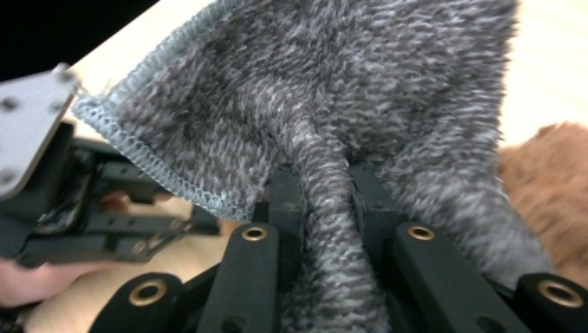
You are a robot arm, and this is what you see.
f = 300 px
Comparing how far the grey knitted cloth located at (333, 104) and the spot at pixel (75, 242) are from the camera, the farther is the spot at pixel (75, 242).
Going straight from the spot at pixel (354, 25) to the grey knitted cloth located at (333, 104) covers 25 mm.
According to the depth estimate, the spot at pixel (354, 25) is 94 mm from the camera.
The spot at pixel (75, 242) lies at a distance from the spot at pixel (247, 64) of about 129 mm.
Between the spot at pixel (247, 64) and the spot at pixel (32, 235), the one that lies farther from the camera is the spot at pixel (32, 235).
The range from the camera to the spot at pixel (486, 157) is 83 mm.
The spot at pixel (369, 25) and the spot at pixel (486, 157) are 52 mm apart.
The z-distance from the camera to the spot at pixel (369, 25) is 92 mm.
